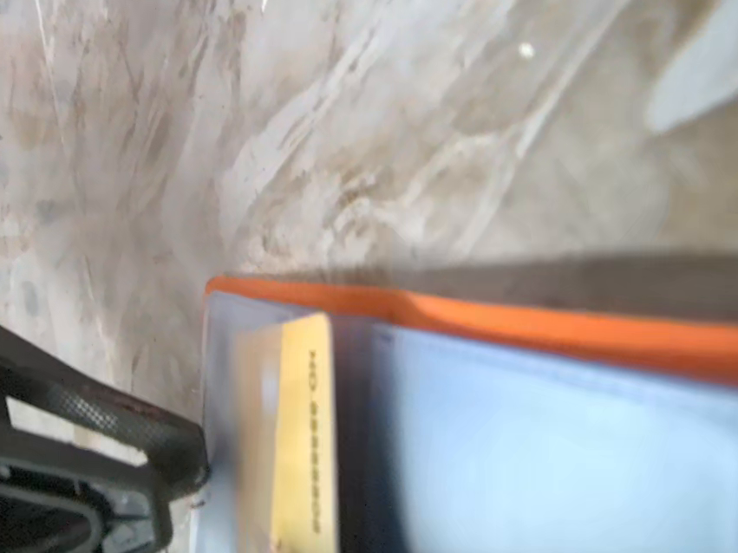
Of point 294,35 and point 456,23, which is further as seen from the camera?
point 294,35

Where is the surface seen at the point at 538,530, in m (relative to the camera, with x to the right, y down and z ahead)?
(0.020, 0.029, 0.073)

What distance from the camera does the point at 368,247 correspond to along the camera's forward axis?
0.106m

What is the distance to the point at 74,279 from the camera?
28.1 centimetres

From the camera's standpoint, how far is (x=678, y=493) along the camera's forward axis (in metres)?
0.062

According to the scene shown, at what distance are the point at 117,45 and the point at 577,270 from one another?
0.697ft

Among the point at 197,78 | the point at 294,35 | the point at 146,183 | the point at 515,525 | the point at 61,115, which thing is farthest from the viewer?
the point at 61,115

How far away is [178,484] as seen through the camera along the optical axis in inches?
5.35

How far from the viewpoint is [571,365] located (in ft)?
0.234

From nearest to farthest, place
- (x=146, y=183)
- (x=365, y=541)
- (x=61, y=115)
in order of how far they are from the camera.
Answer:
(x=365, y=541) → (x=146, y=183) → (x=61, y=115)

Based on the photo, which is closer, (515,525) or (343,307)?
(515,525)

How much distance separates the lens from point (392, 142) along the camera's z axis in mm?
102

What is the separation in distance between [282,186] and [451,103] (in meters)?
0.049

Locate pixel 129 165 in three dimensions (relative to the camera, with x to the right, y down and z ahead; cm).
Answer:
(-9.1, -3.9, 21.2)

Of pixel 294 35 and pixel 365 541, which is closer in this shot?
pixel 365 541

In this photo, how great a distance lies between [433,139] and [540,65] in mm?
20

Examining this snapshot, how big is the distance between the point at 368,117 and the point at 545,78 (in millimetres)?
35

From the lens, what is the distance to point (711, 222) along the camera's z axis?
0.213 ft

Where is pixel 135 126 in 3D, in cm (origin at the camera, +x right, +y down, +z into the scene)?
(-8.6, -5.1, 20.5)

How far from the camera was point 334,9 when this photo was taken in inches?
4.48

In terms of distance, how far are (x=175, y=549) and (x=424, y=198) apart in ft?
0.463

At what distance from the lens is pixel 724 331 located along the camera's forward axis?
0.064 metres

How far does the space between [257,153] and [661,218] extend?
9.2cm
